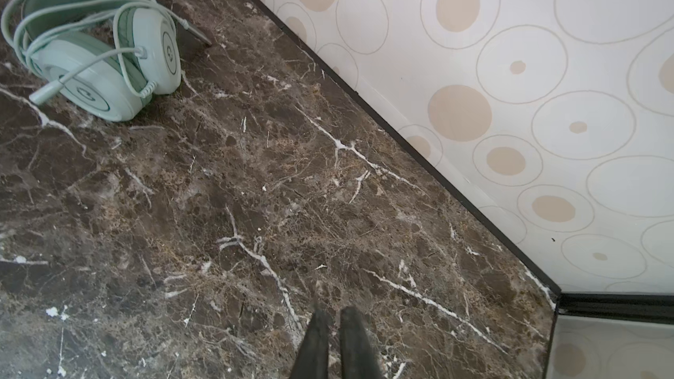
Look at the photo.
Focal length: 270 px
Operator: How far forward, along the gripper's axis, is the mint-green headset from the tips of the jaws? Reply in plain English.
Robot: 24.7 cm from the fingertips.
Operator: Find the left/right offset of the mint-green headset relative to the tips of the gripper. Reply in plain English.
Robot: Maybe 24.6 cm to the left.
